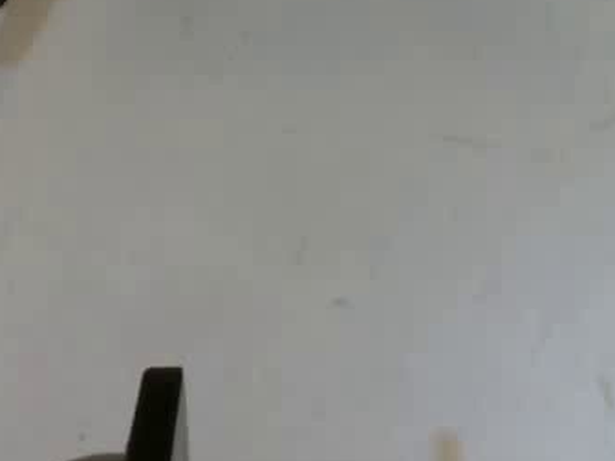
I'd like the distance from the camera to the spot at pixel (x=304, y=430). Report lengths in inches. 16.0 in
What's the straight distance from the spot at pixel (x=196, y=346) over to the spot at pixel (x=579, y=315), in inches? 5.5 in
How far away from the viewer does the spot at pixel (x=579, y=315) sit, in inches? 15.9 in
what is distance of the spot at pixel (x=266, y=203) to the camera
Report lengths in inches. 16.7 in
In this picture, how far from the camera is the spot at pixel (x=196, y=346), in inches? 16.4 in
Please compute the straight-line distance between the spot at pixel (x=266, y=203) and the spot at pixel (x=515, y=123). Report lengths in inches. 3.8 in
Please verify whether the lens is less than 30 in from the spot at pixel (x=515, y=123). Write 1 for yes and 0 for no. 1
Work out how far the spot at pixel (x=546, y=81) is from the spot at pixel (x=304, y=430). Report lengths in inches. 6.2 in
